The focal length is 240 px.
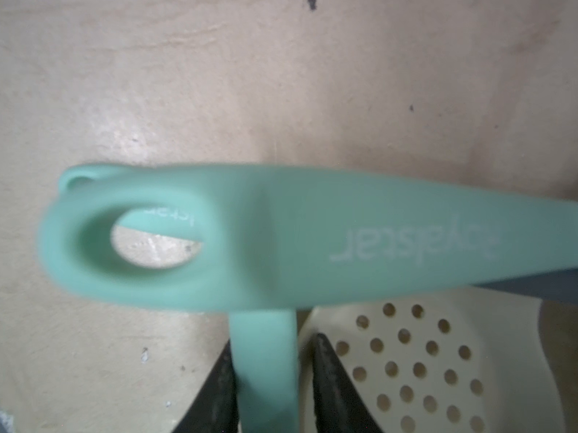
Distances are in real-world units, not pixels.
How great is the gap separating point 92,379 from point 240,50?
0.14m

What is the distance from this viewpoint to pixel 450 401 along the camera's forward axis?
0.11 meters

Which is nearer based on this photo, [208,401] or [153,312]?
[208,401]

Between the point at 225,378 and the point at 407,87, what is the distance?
0.390ft

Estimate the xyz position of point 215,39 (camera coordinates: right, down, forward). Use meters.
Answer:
(-0.028, -0.062, 0.091)

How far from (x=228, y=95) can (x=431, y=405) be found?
143 mm

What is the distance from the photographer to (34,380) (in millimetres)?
100

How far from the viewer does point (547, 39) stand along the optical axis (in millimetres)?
106

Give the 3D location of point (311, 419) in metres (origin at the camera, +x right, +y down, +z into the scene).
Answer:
(0.009, 0.074, 0.097)

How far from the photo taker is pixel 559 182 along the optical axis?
115mm

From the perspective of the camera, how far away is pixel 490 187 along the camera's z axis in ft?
0.36

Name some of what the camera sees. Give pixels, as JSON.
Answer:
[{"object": "mint skimmer handle", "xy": [273, 240]}]

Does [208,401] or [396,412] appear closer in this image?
[208,401]

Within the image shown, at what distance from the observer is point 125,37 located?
8.7 cm

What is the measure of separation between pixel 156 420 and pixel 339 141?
13.9 cm

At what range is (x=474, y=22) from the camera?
10.2 centimetres

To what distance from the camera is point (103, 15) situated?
0.09 meters
